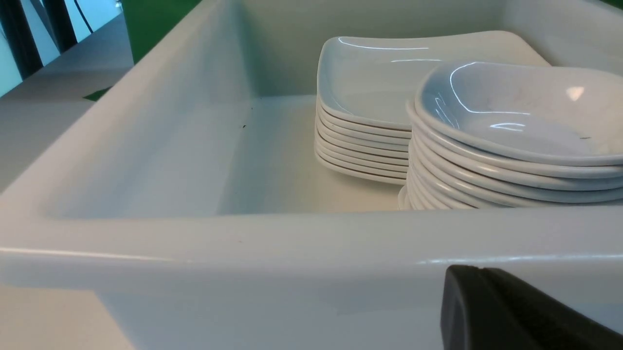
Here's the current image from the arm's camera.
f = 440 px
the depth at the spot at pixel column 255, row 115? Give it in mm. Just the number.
576

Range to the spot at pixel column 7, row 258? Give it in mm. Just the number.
160

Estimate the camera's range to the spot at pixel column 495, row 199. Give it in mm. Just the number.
215

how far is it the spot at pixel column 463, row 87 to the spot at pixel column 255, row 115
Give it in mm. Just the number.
349

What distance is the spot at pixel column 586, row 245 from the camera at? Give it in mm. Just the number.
148

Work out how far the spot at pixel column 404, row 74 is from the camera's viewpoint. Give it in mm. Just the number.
488

